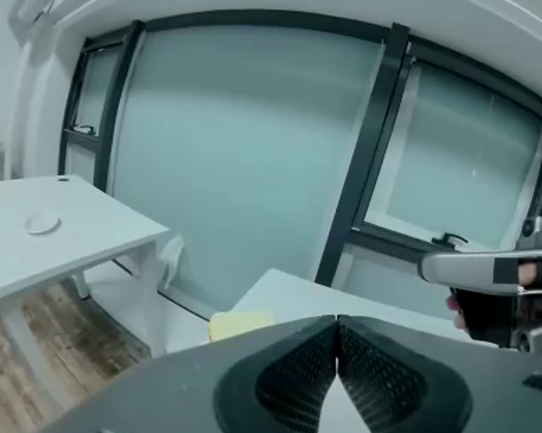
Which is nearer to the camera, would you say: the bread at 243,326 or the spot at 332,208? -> the bread at 243,326
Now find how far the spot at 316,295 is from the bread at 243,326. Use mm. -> about 253 millimetres
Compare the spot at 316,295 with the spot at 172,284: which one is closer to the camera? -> the spot at 316,295
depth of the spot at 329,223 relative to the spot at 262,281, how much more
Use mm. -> about 282 millimetres
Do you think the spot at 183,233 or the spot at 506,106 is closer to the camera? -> the spot at 506,106
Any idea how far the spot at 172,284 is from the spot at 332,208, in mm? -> about 1177 millimetres
